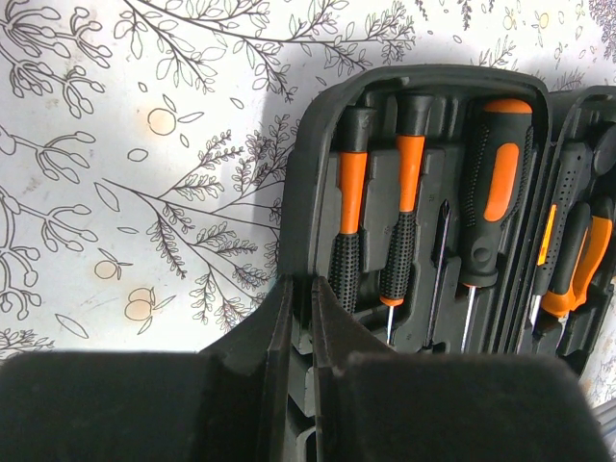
Input: Along the approach direction, how far must the gripper still advance to reach the tool case at (313, 221)? Tell me briefly.
Output: Looks like 0.7 cm.
Input: sideways move needed to align with the tool case at (313, 221)? Reply in plain English.
Output: 0.5 cm to the right to line up with the tool case at (313, 221).
